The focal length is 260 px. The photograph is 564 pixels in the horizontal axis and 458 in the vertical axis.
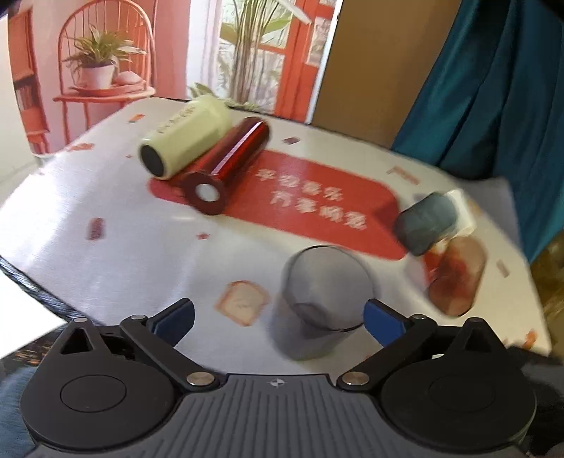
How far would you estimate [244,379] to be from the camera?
6.0 cm

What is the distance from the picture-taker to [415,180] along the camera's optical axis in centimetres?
47.0

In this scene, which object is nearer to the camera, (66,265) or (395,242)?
(66,265)

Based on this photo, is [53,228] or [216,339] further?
[53,228]

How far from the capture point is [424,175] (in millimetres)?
494

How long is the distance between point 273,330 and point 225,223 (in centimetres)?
14.2

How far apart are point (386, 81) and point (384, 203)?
1.101 ft

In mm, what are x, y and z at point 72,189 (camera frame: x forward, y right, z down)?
(297, -306, -72)

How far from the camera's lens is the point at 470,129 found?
40.8 cm

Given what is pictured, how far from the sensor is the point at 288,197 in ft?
1.182

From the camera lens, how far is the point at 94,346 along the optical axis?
0.065 metres

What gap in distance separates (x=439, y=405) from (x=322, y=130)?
0.556 metres

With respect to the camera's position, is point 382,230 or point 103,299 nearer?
point 103,299

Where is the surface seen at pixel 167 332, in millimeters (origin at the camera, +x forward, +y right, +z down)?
(104, -49, 41)

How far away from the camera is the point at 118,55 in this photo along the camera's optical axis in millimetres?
543

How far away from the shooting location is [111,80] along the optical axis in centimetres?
60.1

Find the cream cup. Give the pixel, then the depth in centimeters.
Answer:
(187, 136), 31.7 centimeters

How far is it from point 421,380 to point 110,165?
44.5 cm
